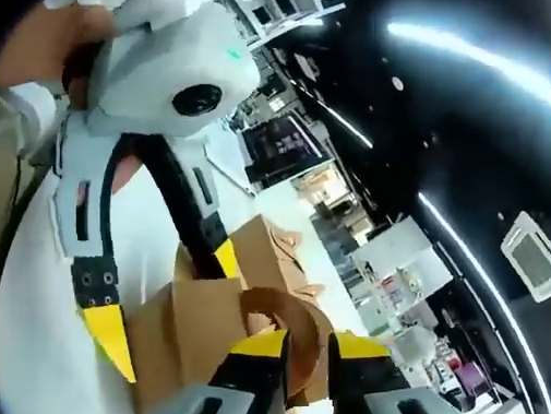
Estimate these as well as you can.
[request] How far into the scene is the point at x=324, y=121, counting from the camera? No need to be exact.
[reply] 5.1 m
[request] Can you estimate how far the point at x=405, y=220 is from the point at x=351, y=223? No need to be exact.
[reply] 1.3 m
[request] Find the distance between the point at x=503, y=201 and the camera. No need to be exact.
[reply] 1.6 m
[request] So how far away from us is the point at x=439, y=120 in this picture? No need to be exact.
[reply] 2.2 m
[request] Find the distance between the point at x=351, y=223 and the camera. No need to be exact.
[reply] 5.1 m
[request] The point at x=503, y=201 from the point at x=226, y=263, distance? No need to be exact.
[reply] 2.9 m
